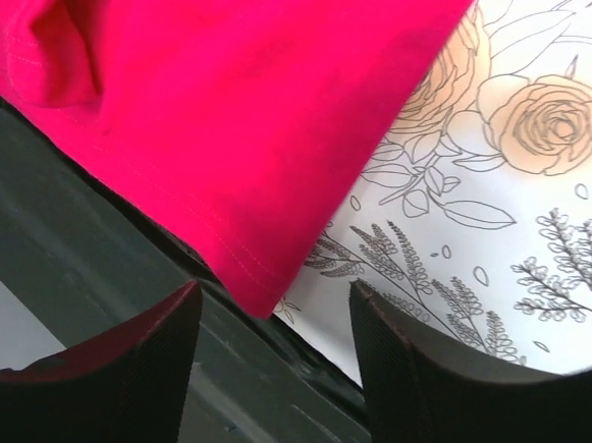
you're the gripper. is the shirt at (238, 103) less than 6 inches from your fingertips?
yep

